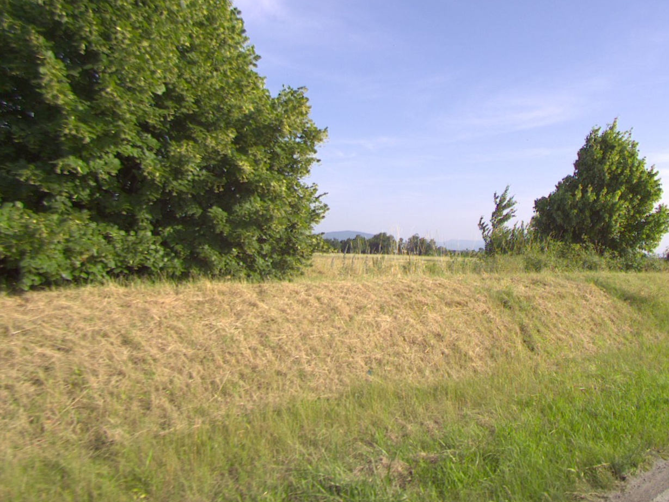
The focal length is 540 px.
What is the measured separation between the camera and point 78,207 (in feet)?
18.1

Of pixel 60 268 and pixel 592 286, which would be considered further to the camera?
pixel 592 286

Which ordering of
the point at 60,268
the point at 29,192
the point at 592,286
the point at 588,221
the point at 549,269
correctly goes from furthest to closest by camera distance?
the point at 588,221, the point at 549,269, the point at 592,286, the point at 29,192, the point at 60,268

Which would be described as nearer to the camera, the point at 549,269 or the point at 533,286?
the point at 533,286

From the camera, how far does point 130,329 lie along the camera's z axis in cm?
432

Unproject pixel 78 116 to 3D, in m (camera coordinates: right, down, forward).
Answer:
(-2.29, -1.15, 5.00)

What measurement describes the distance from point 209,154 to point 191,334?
6.95ft

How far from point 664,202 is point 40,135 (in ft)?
56.2

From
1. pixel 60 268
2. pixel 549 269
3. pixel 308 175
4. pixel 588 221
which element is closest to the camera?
pixel 60 268

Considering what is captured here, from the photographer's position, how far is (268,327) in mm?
5051

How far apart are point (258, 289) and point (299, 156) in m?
1.67

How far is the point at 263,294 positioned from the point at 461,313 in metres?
2.64

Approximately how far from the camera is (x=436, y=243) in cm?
1134

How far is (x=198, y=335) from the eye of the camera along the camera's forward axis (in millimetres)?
4569

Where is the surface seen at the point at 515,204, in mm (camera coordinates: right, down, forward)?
(16567, -4056, 48720)

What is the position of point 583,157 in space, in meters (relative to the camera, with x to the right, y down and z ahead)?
(8.22, -2.97, 17.49)

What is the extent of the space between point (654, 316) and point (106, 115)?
30.2ft

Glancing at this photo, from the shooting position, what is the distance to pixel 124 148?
5.60m

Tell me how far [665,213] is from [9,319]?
55.1 feet

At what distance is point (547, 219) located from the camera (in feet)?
56.5

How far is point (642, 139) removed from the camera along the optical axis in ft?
52.5

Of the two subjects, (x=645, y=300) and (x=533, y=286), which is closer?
(x=533, y=286)

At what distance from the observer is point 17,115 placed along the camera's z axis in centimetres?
576
